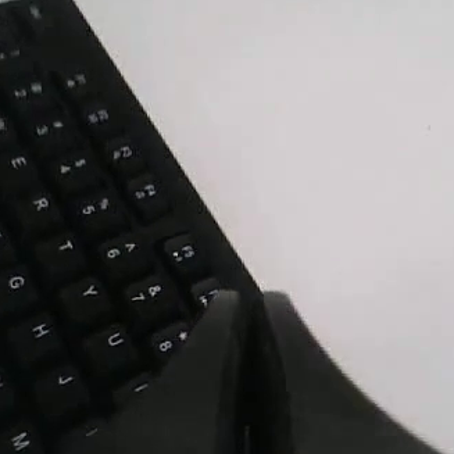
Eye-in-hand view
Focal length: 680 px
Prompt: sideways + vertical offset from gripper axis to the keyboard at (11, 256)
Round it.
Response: left: 8 centimeters / down: 3 centimeters

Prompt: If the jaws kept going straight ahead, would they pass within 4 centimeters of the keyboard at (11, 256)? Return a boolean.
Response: false

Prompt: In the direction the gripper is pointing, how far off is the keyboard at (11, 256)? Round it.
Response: 11 centimeters

